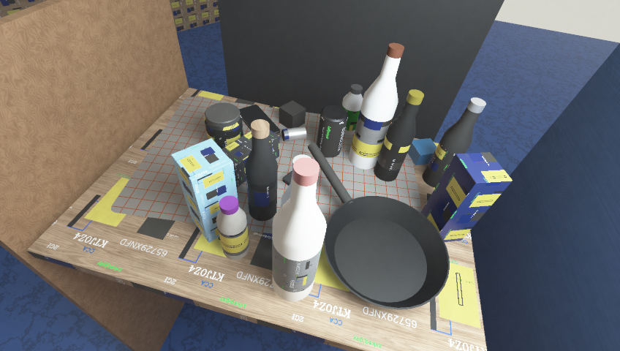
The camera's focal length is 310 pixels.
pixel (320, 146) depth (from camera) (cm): 78.2
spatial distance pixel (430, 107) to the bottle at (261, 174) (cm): 80.2
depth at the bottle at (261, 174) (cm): 54.8
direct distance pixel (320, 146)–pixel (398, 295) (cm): 38.9
